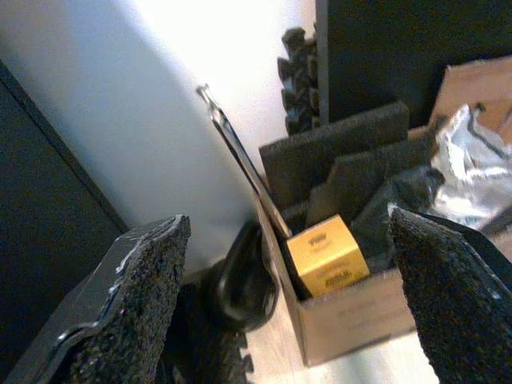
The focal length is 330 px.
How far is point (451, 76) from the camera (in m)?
0.48
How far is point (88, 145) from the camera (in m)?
0.56
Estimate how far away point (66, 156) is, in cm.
44.5
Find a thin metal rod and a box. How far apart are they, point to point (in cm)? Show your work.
Thin metal rod: at (218, 116), depth ≈ 43.3 cm
Box: at (337, 323), depth ≈ 54.4 cm
Gap in the image plane ≈ 37.2 cm
Depth gap = 54.4 - 43.3 = 11.1 cm
Distance = √(gap in the image plane² + depth gap²) = √(37.2² + 11.1²) = 38.8 cm
